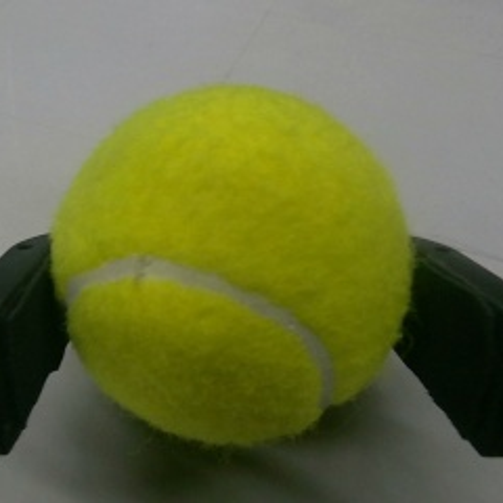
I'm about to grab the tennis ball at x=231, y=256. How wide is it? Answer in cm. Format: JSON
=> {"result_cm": 5.2}
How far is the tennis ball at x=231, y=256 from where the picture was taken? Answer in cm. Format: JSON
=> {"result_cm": 5.6}
